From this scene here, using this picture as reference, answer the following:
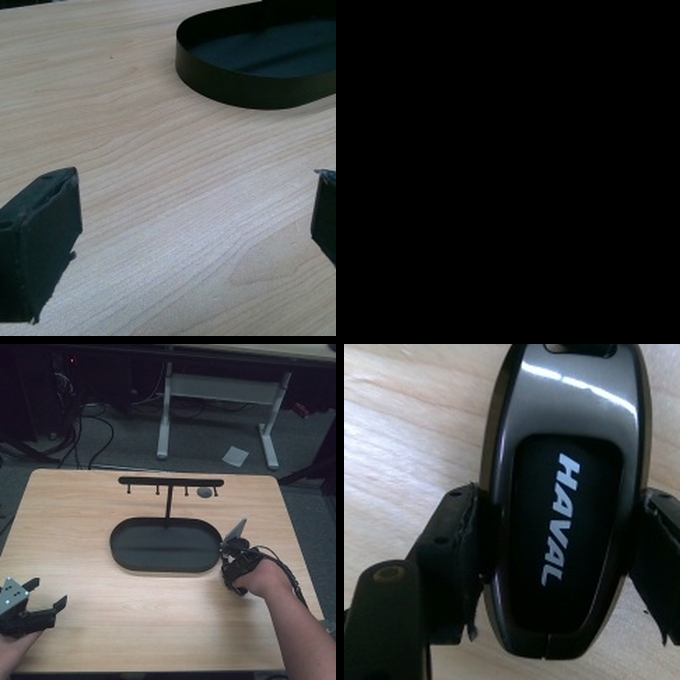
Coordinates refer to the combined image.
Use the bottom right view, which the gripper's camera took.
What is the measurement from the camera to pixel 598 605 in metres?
0.086

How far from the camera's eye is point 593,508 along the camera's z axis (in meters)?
0.079

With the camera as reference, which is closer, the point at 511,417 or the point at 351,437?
the point at 511,417

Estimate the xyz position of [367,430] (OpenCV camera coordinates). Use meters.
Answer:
(-0.041, -0.024, 0.104)

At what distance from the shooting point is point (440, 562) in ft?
0.230

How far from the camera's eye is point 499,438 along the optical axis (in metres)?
0.075

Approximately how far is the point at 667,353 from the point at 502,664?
11.3 centimetres

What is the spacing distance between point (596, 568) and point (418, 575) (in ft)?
0.131

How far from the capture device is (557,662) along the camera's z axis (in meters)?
0.129

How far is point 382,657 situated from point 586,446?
0.174ft

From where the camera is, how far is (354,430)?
0.104m

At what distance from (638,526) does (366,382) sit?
3.22 inches

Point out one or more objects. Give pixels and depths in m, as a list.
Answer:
- glossy Haval key fob (560,482): 0.077 m

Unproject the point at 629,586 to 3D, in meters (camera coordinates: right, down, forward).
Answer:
(0.039, 0.025, 0.117)

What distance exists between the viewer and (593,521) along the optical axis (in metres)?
0.080

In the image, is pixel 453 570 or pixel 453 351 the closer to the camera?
pixel 453 570

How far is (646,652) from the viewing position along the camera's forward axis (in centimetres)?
12.6
